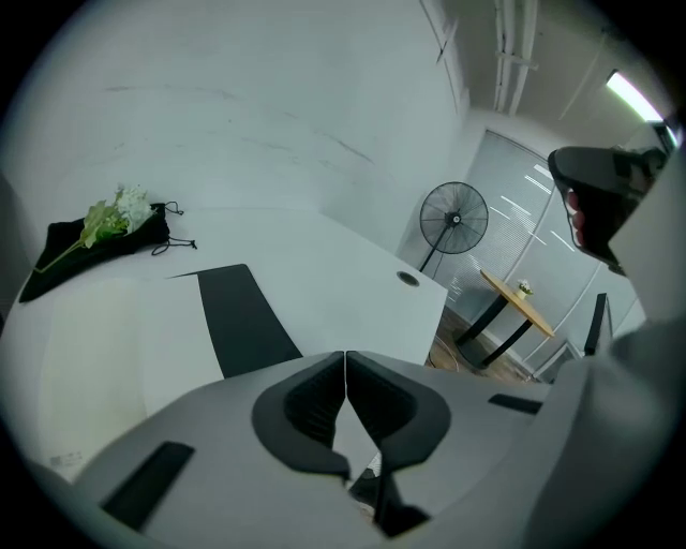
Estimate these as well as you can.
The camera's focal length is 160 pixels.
Measure the straight-line distance from the point at column 479, row 232 to the point at column 467, row 158. Use m.
0.93
What's the z-distance of the point at column 218, row 295 from the camera, in m?
0.18
Estimate how far from the lens the point at column 483, row 209 is. Use m.
1.30
In this image, is the point at column 479, row 232 over 3 m away from the camera? (Y/N)
N
